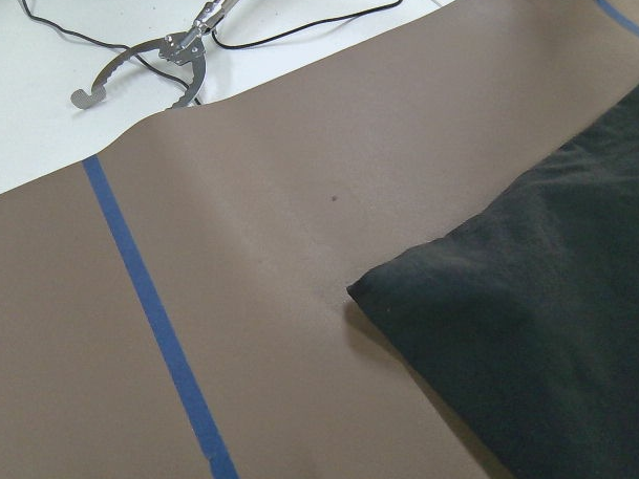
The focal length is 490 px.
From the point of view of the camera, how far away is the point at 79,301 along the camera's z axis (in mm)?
270

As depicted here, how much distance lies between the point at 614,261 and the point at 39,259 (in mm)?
323

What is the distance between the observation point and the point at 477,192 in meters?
0.296

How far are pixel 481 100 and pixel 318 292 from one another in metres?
0.183

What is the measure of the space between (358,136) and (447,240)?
9.6 centimetres

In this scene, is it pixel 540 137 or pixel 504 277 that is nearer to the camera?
pixel 504 277

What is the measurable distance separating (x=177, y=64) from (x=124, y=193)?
250mm

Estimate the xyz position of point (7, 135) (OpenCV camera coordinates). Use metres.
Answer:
(-0.311, -0.104, 0.490)

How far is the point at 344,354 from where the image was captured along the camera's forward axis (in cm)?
24.6

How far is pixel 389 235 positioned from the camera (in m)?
0.283

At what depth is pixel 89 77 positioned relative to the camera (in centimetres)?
53.2

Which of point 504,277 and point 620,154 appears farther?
point 620,154

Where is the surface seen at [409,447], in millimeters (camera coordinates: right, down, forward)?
(41, 94, 221)

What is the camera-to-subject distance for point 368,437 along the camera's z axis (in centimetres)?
22.4

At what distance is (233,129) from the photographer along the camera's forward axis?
333mm

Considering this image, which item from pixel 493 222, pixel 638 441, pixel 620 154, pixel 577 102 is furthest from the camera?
pixel 577 102

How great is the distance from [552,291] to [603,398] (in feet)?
0.182

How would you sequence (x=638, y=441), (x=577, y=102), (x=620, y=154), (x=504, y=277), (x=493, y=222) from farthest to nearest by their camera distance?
(x=577, y=102)
(x=620, y=154)
(x=493, y=222)
(x=504, y=277)
(x=638, y=441)

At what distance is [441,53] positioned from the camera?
0.363m

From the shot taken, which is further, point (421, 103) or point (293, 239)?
point (421, 103)

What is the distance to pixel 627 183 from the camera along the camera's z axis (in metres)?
0.286

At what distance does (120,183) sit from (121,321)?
0.314 feet

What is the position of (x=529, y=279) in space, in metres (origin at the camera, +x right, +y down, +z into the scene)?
(0.111, 0.021, 0.256)
